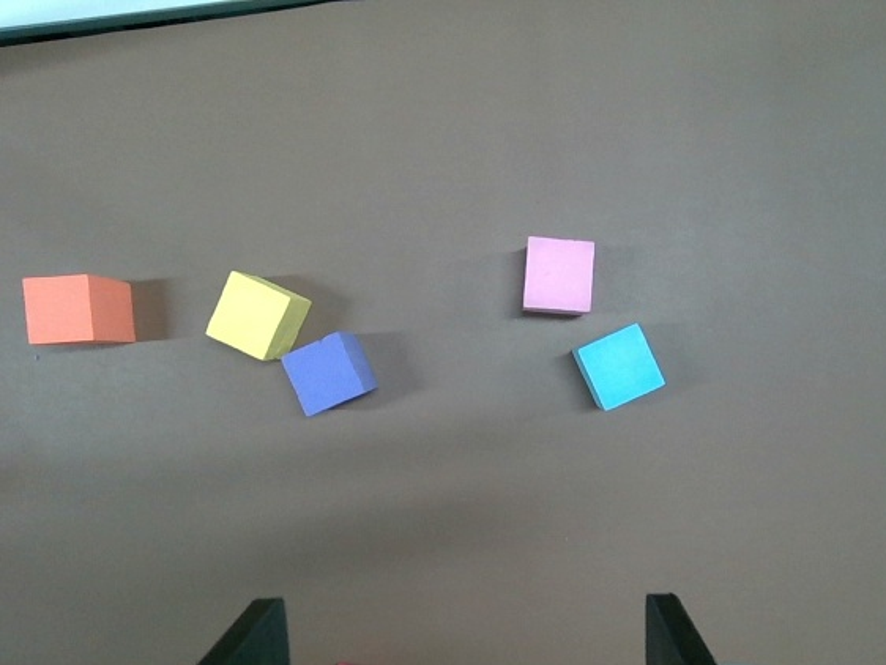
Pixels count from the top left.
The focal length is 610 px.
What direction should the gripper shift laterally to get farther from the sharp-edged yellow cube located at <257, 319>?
Right

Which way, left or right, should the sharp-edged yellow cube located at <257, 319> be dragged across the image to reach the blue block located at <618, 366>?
Right

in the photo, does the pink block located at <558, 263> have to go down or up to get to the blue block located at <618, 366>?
Down

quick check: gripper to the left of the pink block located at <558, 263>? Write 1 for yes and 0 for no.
1

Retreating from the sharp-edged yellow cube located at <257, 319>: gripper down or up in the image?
Down

